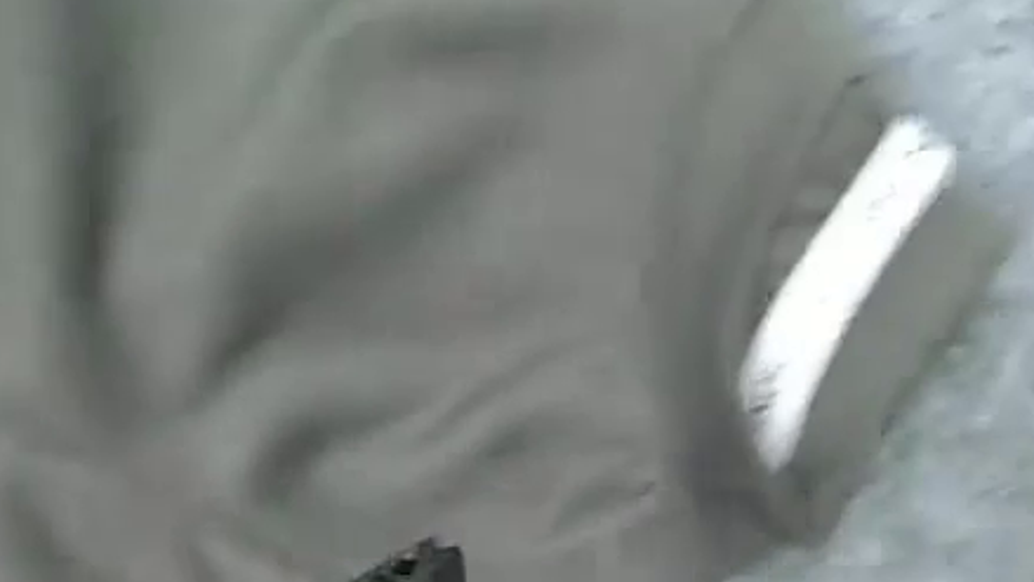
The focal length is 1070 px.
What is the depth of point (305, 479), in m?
0.205
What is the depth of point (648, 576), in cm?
21.2
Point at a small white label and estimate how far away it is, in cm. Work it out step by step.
Location: (910, 168)
Edge pixels: (752, 431), (928, 125)
Size in pixels = √((928 − 752)² + (431 − 125)²) = 353 px
Real size ≈ 6.4 cm
Distance = focal length × real size ÷ size in pixels = 1070 × 6.4 ÷ 353 = 19.4 cm
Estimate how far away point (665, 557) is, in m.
0.211
